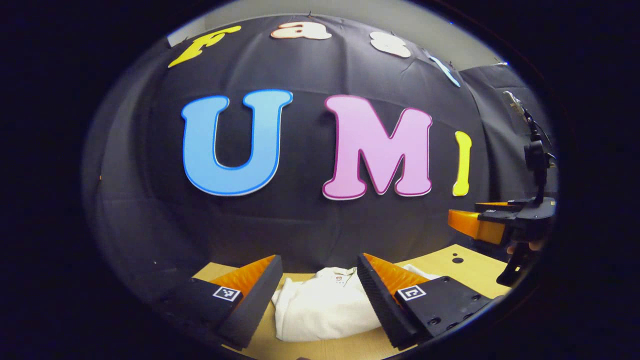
Q: the camera and the spot at (284, 111) more than 22 cm apart?
A: Yep.
Q: Give the depth of the spot at (253, 241) relative to the camera.
A: 41.8 cm.
Q: Taking depth into account, what's the distance between the spot at (284, 111) and the spot at (373, 130)?
A: 24.0 cm.
Q: The spot at (362, 80) to the spot at (392, 215), how far?
A: 47.2 cm.
Q: depth of the spot at (362, 80)
A: 37.3 cm.
Q: Along the viewing direction, how far away is the spot at (280, 185)?
A: 39.0 cm.
Q: Please tell me the depth of the spot at (240, 171) as seen from the camera.
A: 35.9 cm.
Q: At what distance from the camera does the spot at (392, 215) appear?
A: 43.2 cm.
